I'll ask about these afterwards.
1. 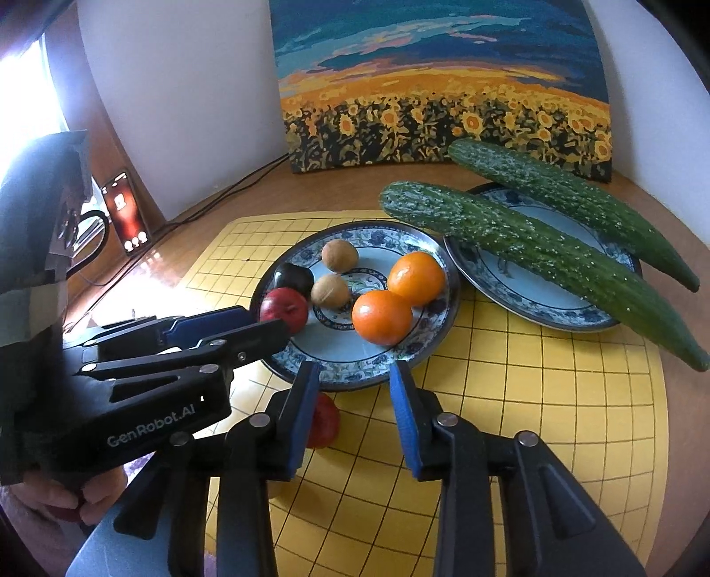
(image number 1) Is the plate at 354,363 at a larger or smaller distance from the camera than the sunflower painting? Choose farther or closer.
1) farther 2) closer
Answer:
2)
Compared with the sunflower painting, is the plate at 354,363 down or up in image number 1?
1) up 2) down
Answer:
2)
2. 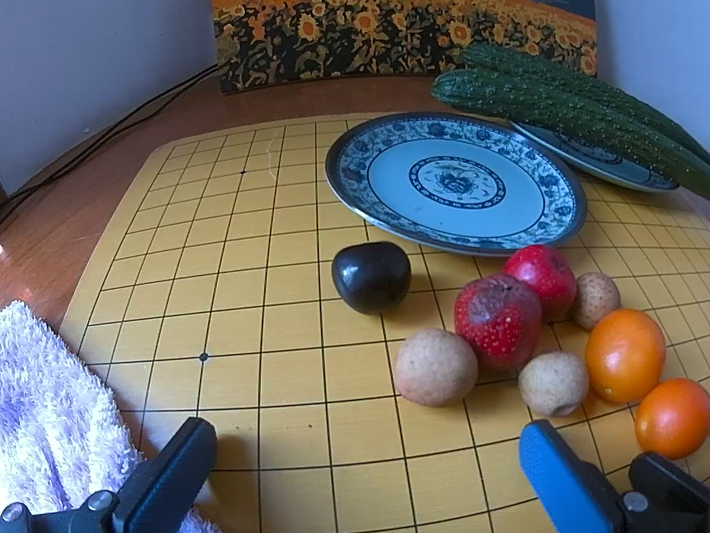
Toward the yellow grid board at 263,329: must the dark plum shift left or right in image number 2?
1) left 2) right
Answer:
1)
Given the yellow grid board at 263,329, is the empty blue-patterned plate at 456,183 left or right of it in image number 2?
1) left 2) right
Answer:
2)
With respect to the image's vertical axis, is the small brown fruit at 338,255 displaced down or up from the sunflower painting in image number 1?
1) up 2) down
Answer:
2)
